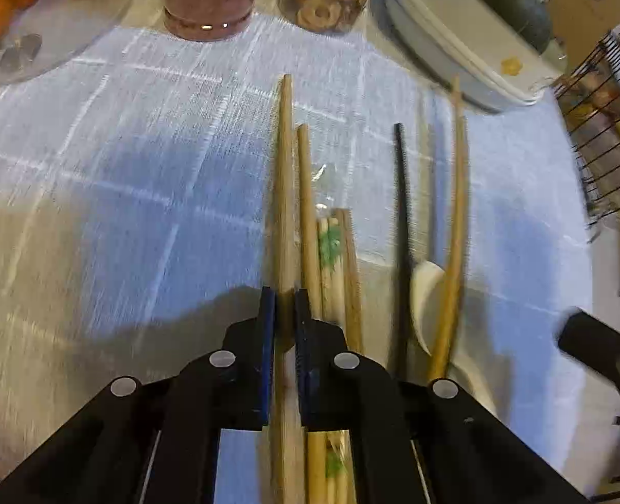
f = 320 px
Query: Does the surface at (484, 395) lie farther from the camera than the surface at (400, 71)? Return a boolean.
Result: false
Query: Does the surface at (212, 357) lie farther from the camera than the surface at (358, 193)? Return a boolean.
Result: false
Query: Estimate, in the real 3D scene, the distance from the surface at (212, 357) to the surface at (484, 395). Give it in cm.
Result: 15.2 cm
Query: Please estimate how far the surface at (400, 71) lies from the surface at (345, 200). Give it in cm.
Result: 11.8 cm
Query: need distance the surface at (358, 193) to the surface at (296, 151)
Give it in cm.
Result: 3.7 cm
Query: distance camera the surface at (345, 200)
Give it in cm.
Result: 15.2 cm
